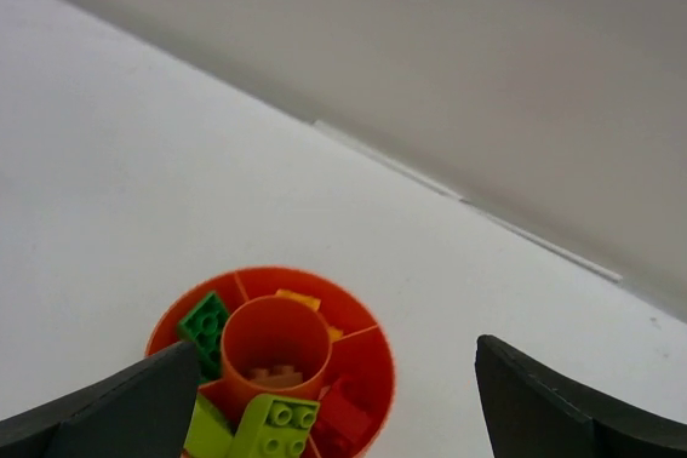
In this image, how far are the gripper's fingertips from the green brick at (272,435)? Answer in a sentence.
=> The separation between the fingertips and the green brick at (272,435) measures 0.116 metres.
